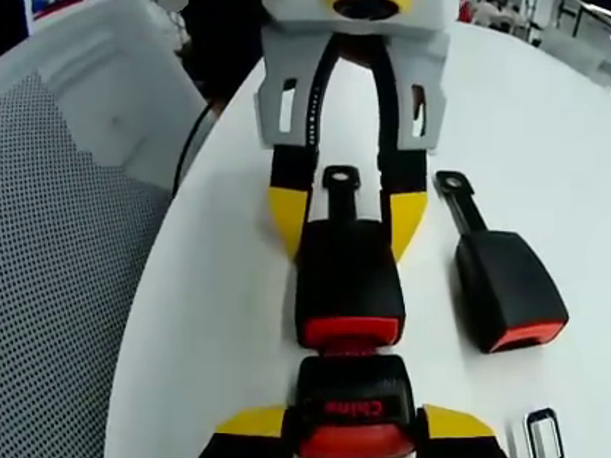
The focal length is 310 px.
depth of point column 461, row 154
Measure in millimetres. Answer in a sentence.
Seen from the camera, point column 461, row 154 lies at a depth of 274 millimetres.
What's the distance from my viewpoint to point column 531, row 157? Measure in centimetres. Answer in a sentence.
From the lens, point column 531, row 157 is about 27.8 centimetres away.
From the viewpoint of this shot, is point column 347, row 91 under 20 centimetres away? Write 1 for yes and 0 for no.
0
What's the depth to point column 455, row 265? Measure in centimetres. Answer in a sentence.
The z-distance from the camera to point column 455, row 265 is 18.4 centimetres.
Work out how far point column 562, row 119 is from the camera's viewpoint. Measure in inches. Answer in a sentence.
The depth of point column 562, row 119 is 14.7 inches.
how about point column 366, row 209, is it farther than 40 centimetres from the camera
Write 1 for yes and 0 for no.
0
